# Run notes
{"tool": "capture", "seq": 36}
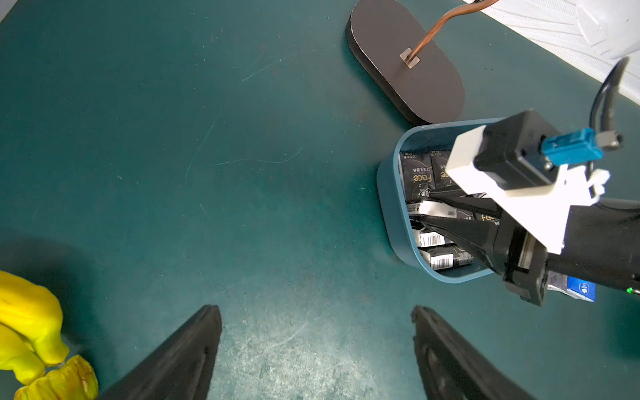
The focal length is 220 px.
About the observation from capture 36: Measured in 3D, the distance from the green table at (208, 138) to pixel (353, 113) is 18.8 centimetres.
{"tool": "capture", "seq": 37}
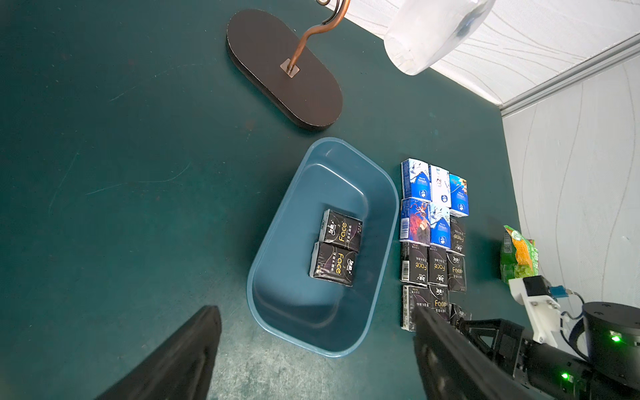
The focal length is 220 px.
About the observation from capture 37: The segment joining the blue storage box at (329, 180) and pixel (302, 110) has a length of 11.3 centimetres.
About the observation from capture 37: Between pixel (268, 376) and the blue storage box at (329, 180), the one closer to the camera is pixel (268, 376).
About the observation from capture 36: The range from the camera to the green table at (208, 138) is 26.0 centimetres.
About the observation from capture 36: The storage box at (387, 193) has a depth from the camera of 26.4 centimetres.
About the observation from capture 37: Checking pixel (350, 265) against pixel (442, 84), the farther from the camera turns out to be pixel (442, 84).
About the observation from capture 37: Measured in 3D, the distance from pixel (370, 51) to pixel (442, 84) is 22.2 centimetres.
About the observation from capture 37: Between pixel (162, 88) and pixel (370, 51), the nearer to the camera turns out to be pixel (162, 88).
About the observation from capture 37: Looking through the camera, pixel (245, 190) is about 31.2 centimetres away.
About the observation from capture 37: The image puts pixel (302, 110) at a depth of 35.7 centimetres.
